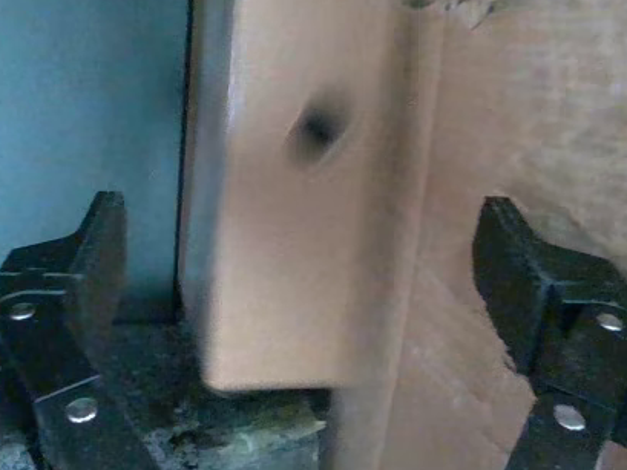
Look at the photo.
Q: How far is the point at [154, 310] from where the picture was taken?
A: Approx. 30.6 centimetres
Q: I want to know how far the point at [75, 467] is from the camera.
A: Approx. 7.7 centimetres
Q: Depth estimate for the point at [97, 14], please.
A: Approx. 25.5 centimetres
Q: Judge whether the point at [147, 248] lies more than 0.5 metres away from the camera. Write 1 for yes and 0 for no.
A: 0
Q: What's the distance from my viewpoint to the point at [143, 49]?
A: Approx. 26.5 centimetres
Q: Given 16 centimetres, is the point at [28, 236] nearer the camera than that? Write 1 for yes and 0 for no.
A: 0
